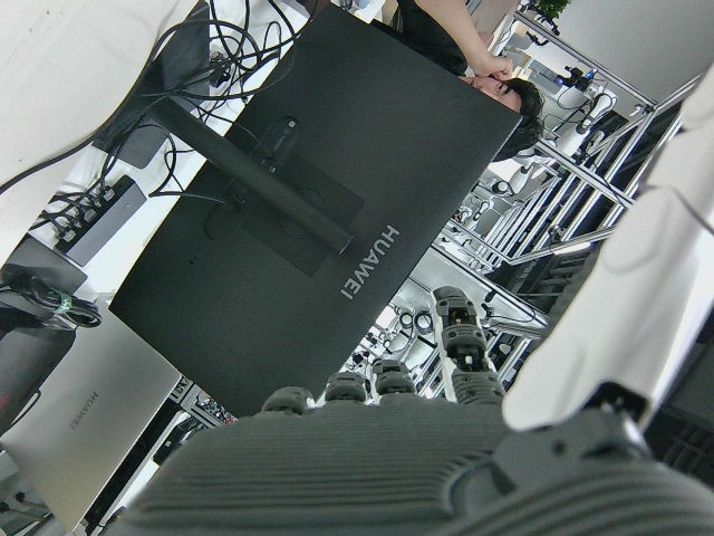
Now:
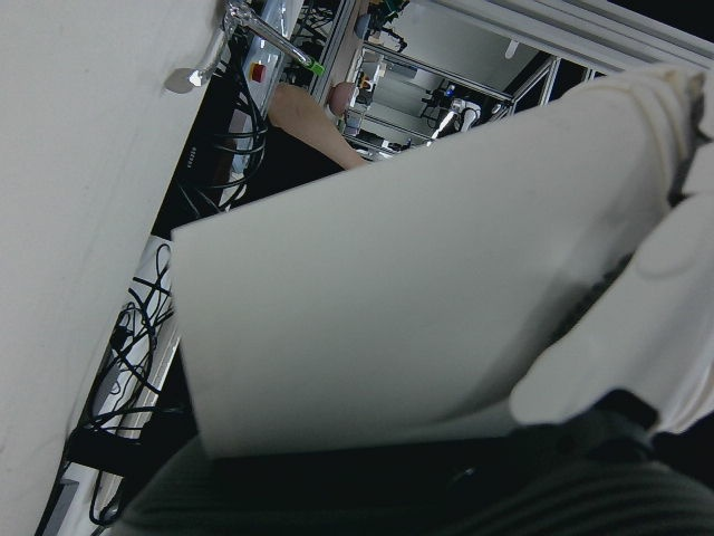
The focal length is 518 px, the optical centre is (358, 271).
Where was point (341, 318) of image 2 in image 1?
out of view
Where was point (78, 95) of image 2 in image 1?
out of view
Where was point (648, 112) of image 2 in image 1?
out of view
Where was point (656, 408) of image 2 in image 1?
on the gripper
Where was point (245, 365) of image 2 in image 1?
out of view
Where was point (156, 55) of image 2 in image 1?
out of view
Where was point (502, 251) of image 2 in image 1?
out of view
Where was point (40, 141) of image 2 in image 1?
out of view
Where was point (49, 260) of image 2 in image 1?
out of view
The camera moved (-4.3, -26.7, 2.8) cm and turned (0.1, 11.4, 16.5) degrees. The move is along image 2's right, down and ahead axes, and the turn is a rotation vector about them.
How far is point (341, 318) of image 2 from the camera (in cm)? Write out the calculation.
Same point in image 1: out of view, so can't triangulate
Depth ≈ 10.3 cm
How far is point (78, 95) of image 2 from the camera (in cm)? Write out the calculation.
Same point in image 1: out of view, so can't triangulate
Depth ≈ 37.5 cm
